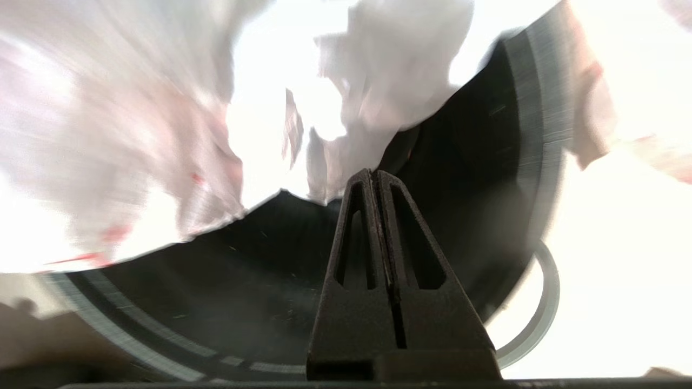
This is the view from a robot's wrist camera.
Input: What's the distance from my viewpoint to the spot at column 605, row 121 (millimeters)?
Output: 322
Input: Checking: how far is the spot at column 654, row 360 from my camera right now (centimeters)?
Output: 45
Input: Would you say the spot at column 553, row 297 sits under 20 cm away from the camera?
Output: no
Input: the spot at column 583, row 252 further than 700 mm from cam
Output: no
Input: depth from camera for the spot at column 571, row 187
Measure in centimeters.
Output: 39
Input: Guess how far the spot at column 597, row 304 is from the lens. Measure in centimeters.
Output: 43
